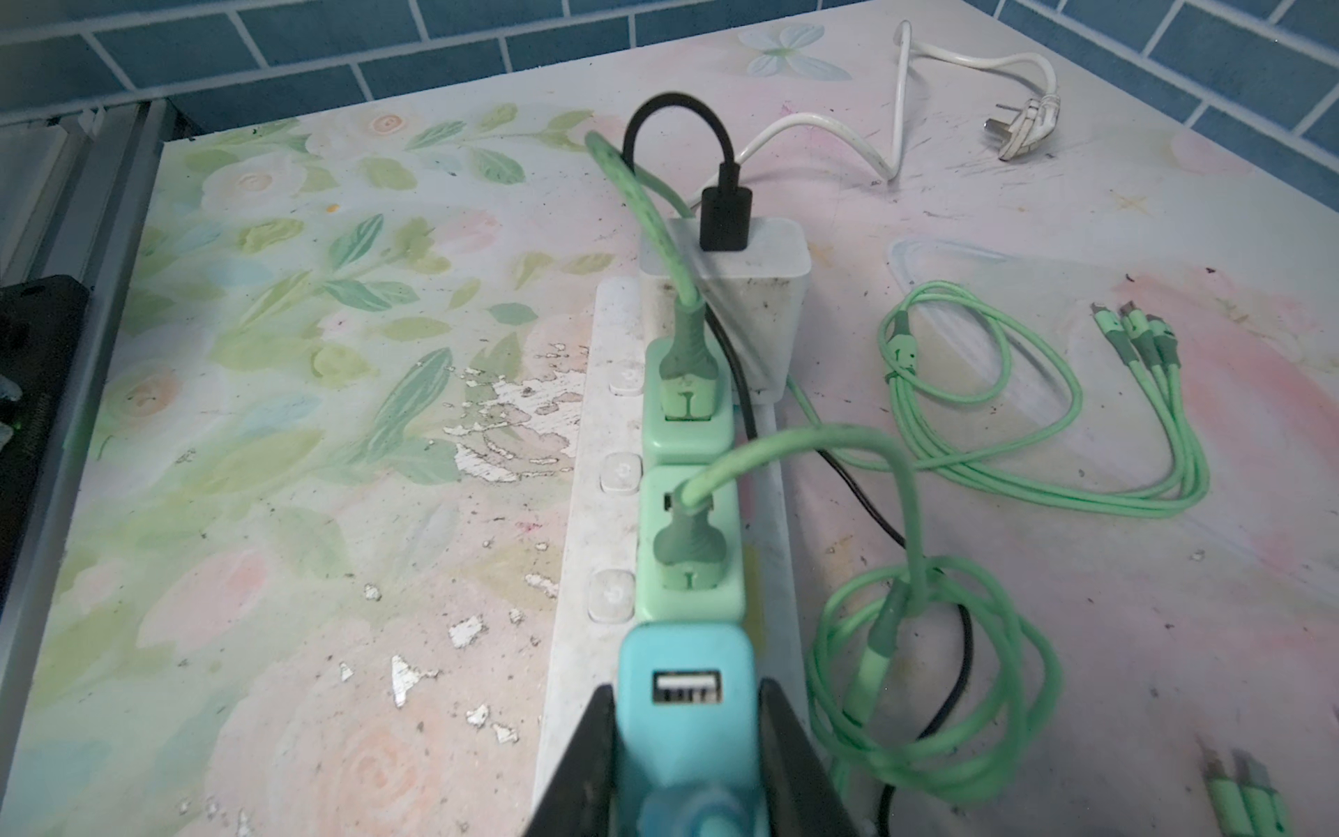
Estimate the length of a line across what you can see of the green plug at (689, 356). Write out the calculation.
True size ≈ 2.6 cm
Opposite edges: (687, 305), (692, 419)
Size in the image = √((692 − 687)² + (419 − 305)²) = 114 px
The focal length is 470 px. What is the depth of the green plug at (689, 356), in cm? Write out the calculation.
Distance from the camera = focal length × true size / size in the image = 470 × 2.6 / 114 = 10.7 cm
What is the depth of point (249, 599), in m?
0.182
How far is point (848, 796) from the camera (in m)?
0.152
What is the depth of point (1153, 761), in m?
0.156
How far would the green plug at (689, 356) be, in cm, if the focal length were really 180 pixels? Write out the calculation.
Distance from the camera = focal length × true size / size in the image = 180 × 2.6 / 114 = 4.1 cm
